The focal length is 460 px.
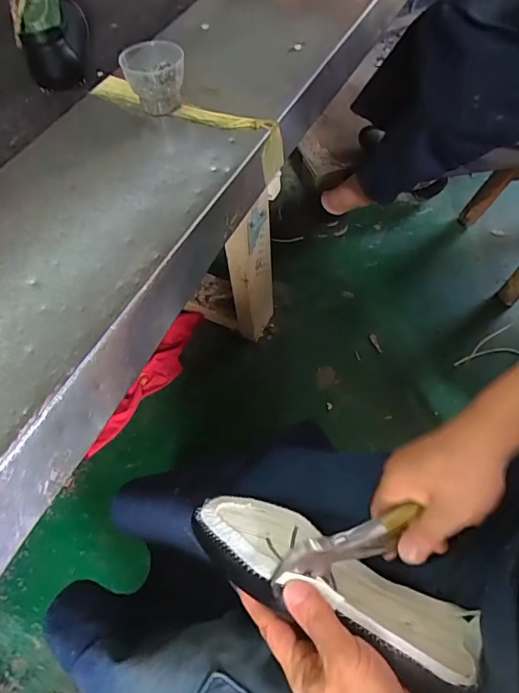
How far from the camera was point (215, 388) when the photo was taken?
3.644 ft

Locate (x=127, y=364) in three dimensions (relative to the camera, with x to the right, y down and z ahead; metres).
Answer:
(-0.105, 0.014, 0.363)

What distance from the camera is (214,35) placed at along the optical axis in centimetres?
58.4

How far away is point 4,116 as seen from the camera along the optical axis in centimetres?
57.8

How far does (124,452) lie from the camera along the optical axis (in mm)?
1027

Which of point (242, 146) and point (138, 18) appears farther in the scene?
point (138, 18)

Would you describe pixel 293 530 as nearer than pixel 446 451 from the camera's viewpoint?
No

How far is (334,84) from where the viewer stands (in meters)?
0.608

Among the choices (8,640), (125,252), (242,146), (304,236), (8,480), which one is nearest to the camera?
(8,480)

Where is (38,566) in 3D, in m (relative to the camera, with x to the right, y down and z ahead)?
(-0.438, 0.436, 0.915)

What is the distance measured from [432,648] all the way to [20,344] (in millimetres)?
385

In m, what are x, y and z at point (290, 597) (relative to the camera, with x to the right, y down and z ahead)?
(0.023, 0.184, 0.342)

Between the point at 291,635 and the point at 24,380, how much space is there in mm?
280

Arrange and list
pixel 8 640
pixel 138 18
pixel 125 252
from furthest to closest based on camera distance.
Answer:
pixel 8 640, pixel 138 18, pixel 125 252

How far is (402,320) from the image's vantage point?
45.54 inches

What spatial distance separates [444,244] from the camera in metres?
1.282

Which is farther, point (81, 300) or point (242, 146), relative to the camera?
point (242, 146)

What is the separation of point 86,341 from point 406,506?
0.277 meters

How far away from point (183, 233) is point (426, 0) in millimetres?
2180

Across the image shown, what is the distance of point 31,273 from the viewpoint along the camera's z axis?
38.9 cm

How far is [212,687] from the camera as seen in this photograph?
0.373 meters

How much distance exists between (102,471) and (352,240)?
0.873 metres

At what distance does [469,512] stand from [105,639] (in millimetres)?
357
